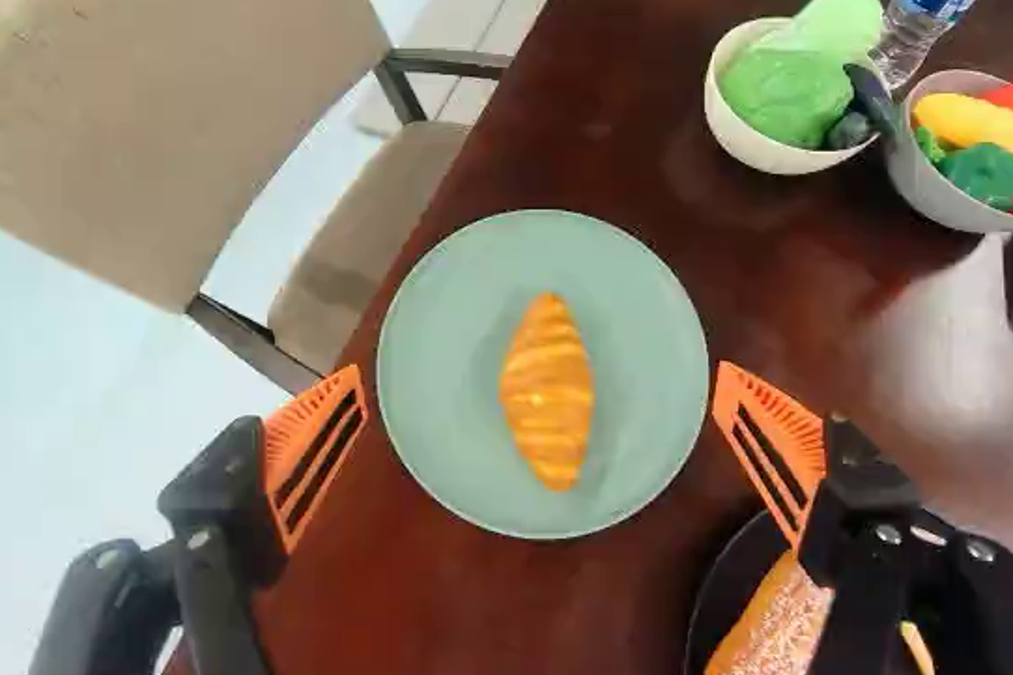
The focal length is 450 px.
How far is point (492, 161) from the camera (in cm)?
44.5
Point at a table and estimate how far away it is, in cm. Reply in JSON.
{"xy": [664, 45], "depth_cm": 52.1}
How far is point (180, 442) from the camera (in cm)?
103.3
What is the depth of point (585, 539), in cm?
31.9
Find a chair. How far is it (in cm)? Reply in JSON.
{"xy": [129, 103], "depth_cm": 43.9}
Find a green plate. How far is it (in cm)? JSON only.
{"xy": [436, 445], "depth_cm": 33.3}
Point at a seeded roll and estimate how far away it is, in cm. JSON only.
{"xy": [767, 642], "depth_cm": 25.1}
